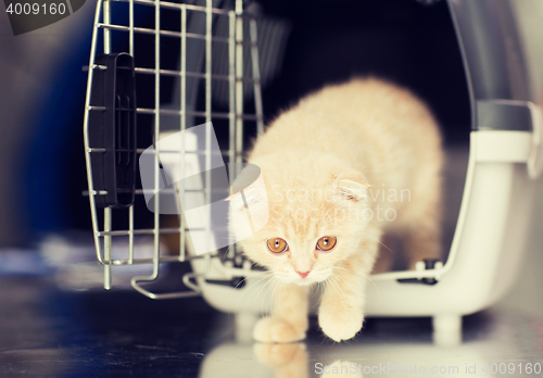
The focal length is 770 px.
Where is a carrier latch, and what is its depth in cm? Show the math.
Pixel: (113, 130)
Opposite edges: (113, 54), (114, 206)
Apparent span = √((114 − 113)² + (206 − 54)²) = 152 px
Actual span ≈ 10.5 cm
Depth = focal length × actual span / apparent span = 770 × 10.5 / 152 = 53.2 cm
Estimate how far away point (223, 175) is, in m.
0.650
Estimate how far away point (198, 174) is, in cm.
62.8
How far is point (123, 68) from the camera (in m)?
0.532
